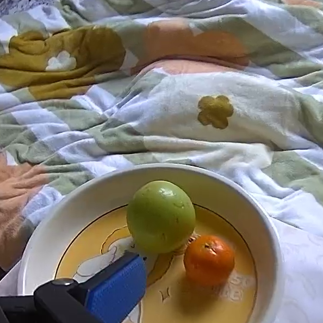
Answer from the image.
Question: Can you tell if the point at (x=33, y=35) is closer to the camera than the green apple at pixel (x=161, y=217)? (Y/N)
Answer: N.

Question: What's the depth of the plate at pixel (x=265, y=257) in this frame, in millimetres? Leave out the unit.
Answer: 275

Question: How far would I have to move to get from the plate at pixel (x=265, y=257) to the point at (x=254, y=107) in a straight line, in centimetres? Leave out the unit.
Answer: 43.4

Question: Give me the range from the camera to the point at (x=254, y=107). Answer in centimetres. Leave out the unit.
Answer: 67.0

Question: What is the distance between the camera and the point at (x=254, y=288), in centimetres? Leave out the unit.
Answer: 27.5

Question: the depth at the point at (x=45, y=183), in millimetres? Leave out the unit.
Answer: 682

